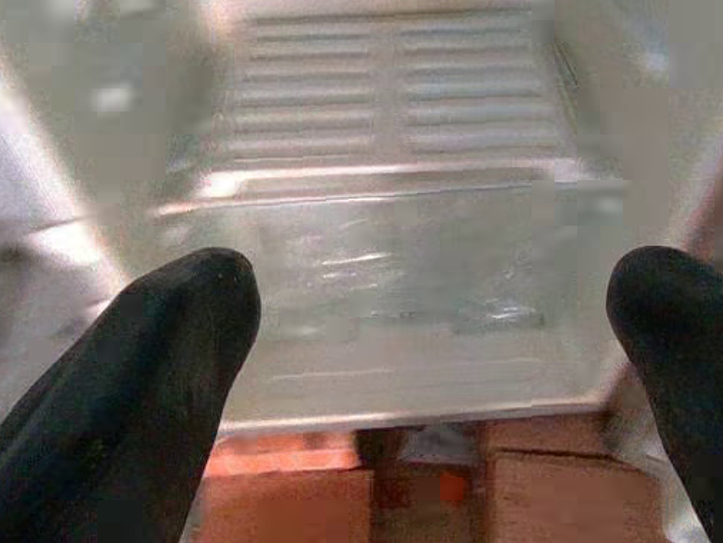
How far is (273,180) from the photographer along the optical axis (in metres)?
0.46

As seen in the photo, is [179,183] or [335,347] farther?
[335,347]

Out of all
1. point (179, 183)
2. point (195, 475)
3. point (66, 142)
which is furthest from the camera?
point (179, 183)

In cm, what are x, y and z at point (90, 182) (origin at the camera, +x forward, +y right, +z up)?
(36.6, -16.6, 5.5)

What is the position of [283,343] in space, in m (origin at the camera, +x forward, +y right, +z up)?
(0.645, -0.084, -0.078)

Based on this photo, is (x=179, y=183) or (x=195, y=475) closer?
(x=195, y=475)

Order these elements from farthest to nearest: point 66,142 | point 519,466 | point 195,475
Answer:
point 519,466
point 66,142
point 195,475

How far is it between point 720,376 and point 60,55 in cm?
36.4

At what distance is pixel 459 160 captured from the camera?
1.484 feet

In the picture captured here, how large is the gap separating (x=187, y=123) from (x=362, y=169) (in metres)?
0.17

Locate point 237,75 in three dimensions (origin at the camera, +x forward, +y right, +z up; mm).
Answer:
(558, -118, 187)

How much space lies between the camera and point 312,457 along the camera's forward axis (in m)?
0.70

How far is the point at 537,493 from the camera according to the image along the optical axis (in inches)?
22.78

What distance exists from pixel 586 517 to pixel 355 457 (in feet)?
0.90

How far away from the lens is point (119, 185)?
1.319 ft

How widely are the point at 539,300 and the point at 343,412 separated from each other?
0.760 feet

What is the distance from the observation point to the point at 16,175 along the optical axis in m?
0.34

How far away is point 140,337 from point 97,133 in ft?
1.14

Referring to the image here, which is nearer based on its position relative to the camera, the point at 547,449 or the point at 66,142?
the point at 66,142

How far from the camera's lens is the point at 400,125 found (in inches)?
19.06

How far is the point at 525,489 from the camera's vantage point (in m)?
0.58

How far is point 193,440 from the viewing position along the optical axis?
0.08 metres

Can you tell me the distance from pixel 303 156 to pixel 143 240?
0.14m
